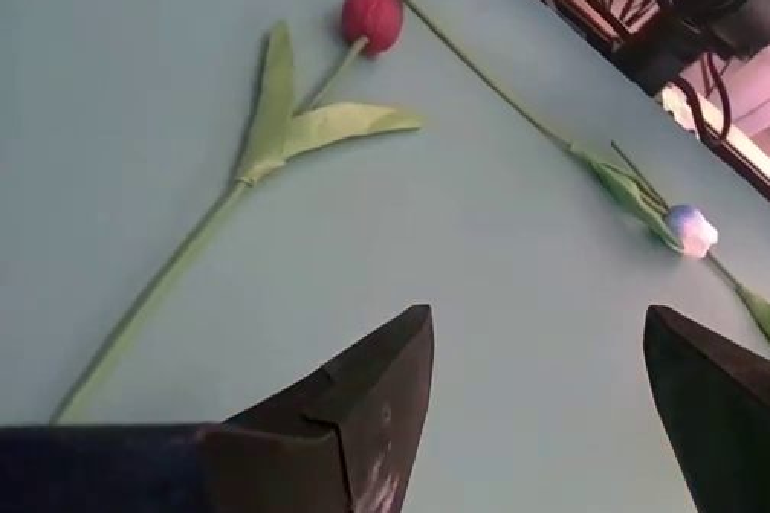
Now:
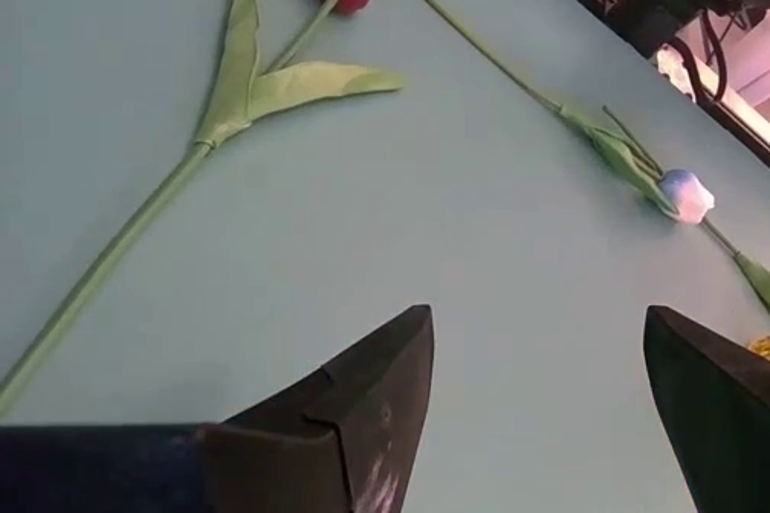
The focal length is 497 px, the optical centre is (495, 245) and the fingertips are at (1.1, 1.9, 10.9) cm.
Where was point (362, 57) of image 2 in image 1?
[386, 97]
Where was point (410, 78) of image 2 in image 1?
[429, 117]
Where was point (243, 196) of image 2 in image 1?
[277, 230]
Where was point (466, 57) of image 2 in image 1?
[482, 96]
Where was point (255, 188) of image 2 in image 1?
[288, 223]
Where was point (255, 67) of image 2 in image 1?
[290, 109]
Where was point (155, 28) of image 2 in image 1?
[197, 71]
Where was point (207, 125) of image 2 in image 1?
[244, 164]
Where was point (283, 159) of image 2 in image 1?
[313, 195]
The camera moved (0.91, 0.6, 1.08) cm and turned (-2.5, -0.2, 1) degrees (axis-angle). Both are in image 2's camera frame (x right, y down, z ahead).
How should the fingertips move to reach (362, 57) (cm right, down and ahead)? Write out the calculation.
In image 1: (386, 97)
Lens distortion: small
Corrected for the turn = (386, 97) rotated by (2.5, 0.2, -1) degrees = (384, 75)
Parallax in x = 384 − 362 = 22 px
Pixels from centre = 384 − 495 = -111 px
Depth = (focal length × move right − pixels from centre × move ahead) / parallax = (497 × 0.91 − (-111) × 1.08) / 22 = (452.27 − (-119.88)) / 22 = 572.15 / 22 = 26.0 cm
Right of the camera = (x − centre x) × depth / focal length = (362 − 495) × 26.0 / 497 = -7.0 cm
Down from the camera = (y − centre y) × depth / focal length = (57 − 245) × 26.0 / 497 = -9.8 cm
From the fingertips = (right, down, depth) − fingertips = (-7.0, -9.8, 26.0) − (1.1, 1.9, 10.9) = (-8.1, -11.7, 15.1) cm
Would the fingertips close on that exact spot? no
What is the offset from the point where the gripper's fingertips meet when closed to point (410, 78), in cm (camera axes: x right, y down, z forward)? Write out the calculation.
In image 1: (429, 117)
Lens distortion: small
Corrected for the turn = (429, 117) rotated by (2.5, 0.2, -1) degrees = (428, 95)
Parallax in x = 428 − 410 = 18 px
Pixels from centre = 428 − 495 = -67 px
Depth = (focal length × move right − pixels from centre × move ahead) / parallax = (497 × 0.91 − (-67) × 1.08) / 18 = (452.27 − (-72.36)) / 18 = 524.63 / 18 = 29.1 cm
Right of the camera = (x − centre x) × depth / focal length = (410 − 495) × 29.1 / 497 = -5.0 cm
Down from the camera = (y − centre y) × depth / focal length = (78 − 245) × 29.1 / 497 = -9.8 cm
From the fingertips = (right, down, depth) − fingertips = (-5.0, -9.8, 29.1) − (1.1, 1.9, 10.9) = (-6.1, -11.7, 18.2) cm
Would the fingertips close on that exact spot? no
